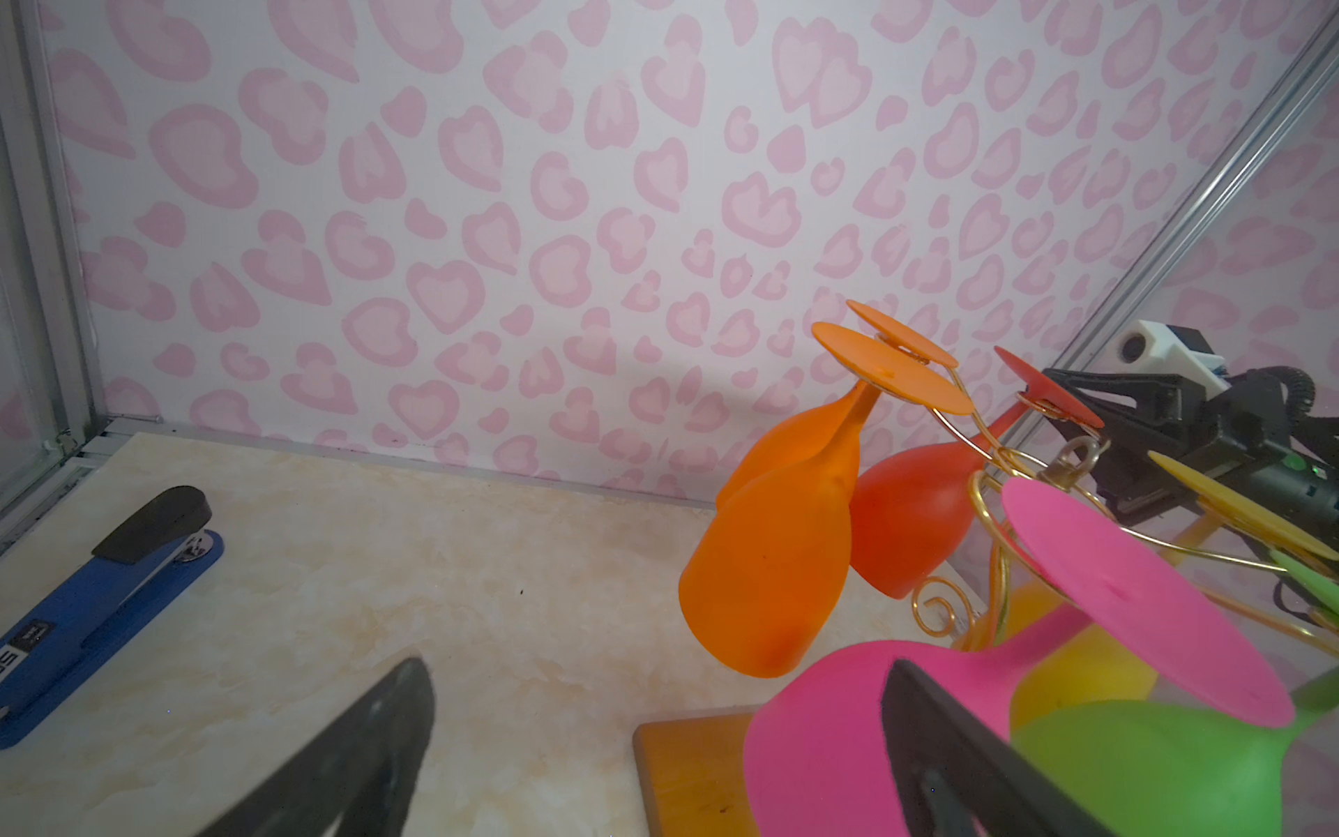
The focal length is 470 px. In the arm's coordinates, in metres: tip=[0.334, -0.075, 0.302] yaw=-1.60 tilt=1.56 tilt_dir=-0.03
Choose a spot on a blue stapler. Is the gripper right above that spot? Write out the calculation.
Blue stapler: pixel (160, 547)
Spot straight below the gripper: below the picture
Error right in the picture ≈ -0.265 m
Error up in the picture ≈ 0.191 m
Picture right, in the arm's axes = (cos(yaw), sin(yaw)) = (cos(-1.60), sin(-1.60)) = (-0.029, -1.000)
Picture up, in the arm's axes = (-sin(yaw), cos(yaw)) = (1.000, -0.029)
Move = error right × picture right + error up × picture up = -0.265 × (-0.029, -1.000) + 0.191 × (1.000, -0.029) = (0.199, 0.259) m
Goal = tip + move = (0.334, -0.075) + (0.199, 0.259) = (0.533, 0.184) m
Length of the move = √(0.199² + 0.259²) = 0.327 m
Lined up (within 0.02 m)? 0.327 ≥ 0.02, so no
